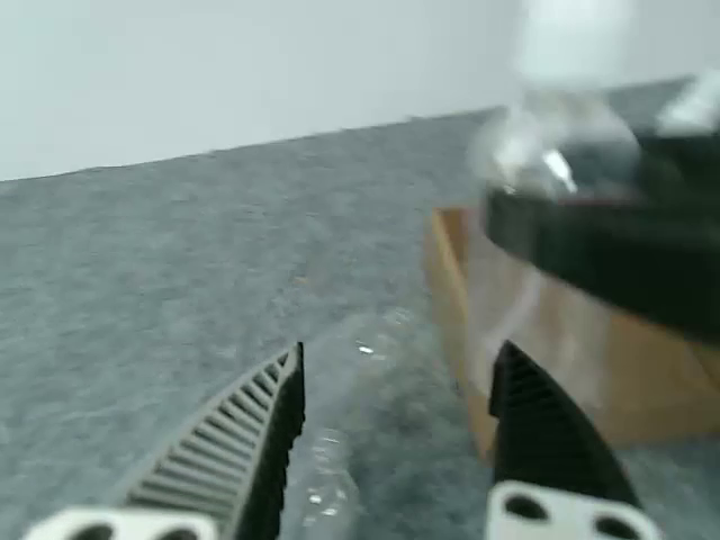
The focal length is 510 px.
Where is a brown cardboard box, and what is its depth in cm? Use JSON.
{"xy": [660, 387], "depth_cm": 26.9}
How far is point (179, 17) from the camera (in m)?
0.379
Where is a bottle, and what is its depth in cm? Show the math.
Position in the image: (331, 489)
Edges: (307, 483), (357, 489)
Span in pixels = √((357 − 307)² + (489 − 483)²) = 50 px
True span ≈ 2.4 cm
Distance from the camera = focal length × true span ÷ span in pixels = 510 × 2.4 ÷ 50 = 24.5 cm
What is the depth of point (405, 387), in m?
0.272
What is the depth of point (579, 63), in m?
0.125
